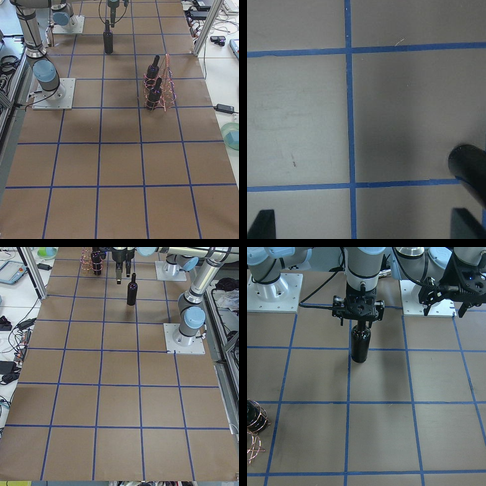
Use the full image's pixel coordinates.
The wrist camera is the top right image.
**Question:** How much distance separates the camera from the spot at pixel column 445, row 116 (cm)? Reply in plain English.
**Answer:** Close to 51.0 cm.

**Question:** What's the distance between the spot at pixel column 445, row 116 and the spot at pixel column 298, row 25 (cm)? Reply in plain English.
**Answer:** approx 29.4 cm

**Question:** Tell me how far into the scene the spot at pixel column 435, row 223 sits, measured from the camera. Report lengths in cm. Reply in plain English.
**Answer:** It's 54.7 cm away.

